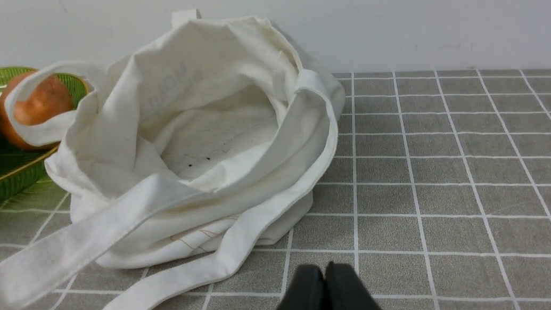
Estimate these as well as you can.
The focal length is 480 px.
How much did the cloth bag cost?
Can't tell from the photo.
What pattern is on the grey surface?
It has a grid of pale lines that form rectangles.
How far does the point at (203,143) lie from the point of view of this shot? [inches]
18.5
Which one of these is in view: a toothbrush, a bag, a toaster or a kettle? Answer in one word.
Bag
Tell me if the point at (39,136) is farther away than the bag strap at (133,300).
yes
